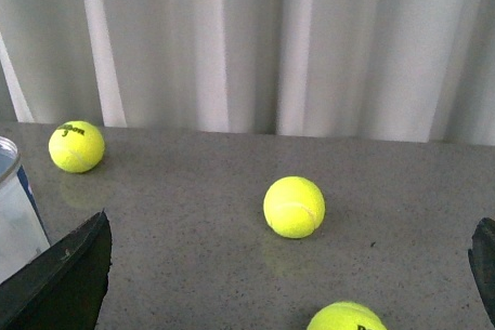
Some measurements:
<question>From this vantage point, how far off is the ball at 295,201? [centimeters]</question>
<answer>45.5</answer>
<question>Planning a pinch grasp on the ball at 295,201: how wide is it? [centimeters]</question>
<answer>6.6</answer>
